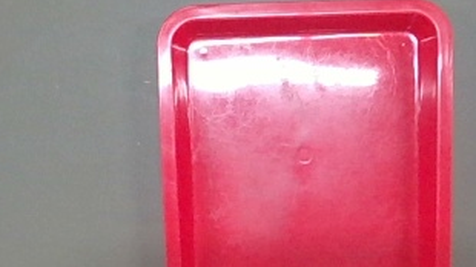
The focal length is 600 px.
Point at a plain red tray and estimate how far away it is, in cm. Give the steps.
Location: (309, 109)
Endpoints: (165, 183), (451, 178)
Apparent size = sqrt((451 - 165)^2 + (183 - 178)^2) = 286 px
Physical size ≈ 26.0 cm
Distance from the camera = focal length * physical size / apparent size = 600 * 26.0 / 286 = 54.5 cm
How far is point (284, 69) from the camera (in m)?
0.560
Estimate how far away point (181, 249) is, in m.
0.559
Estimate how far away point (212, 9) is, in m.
0.529
